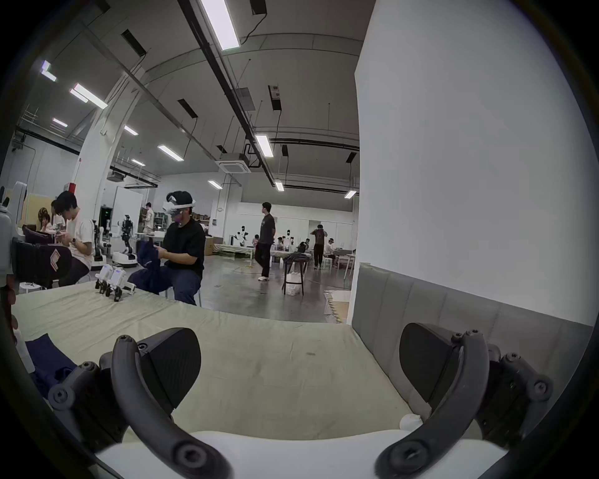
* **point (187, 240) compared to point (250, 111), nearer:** Point (187, 240)
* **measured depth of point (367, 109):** 1.3 metres
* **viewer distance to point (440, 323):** 0.3 metres
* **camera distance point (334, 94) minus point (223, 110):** -0.7 metres
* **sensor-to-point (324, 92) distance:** 4.0 metres
